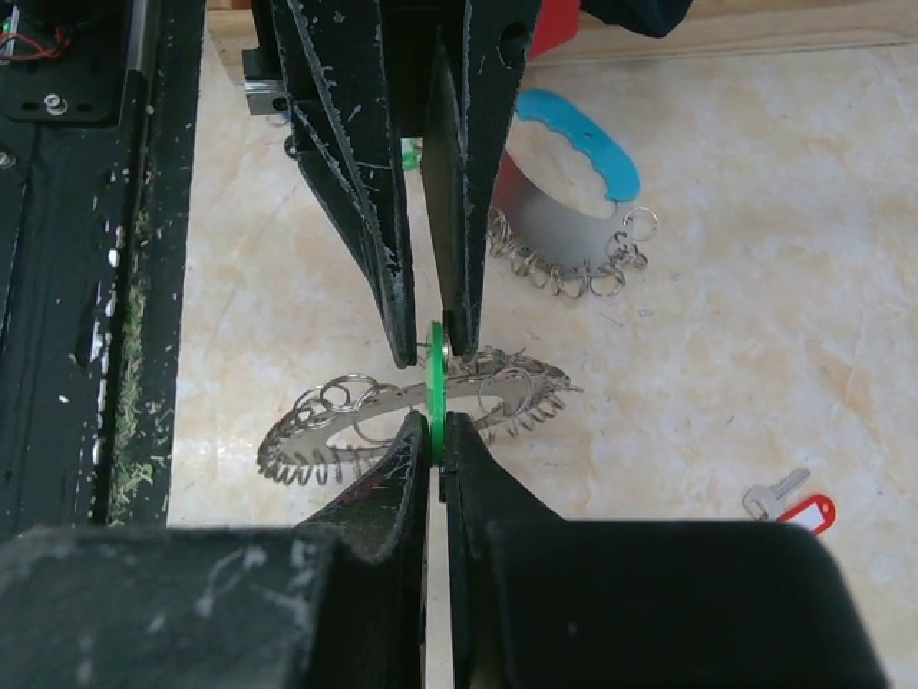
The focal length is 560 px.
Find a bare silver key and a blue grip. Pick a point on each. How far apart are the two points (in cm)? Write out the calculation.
Bare silver key: at (763, 501), depth ≈ 36.2 cm
Blue grip: at (542, 106), depth ≈ 42.3 cm
Difference in the image plane ≈ 31.3 cm
Depth difference = 42.3 - 36.2 = 6.1 cm
Distance = sqrt(difference in the image plane^2 + depth difference^2) = sqrt(31.3^2 + 6.1^2) = 31.9 cm
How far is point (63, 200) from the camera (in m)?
0.37
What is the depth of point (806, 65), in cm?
46.4
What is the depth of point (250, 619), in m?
0.03
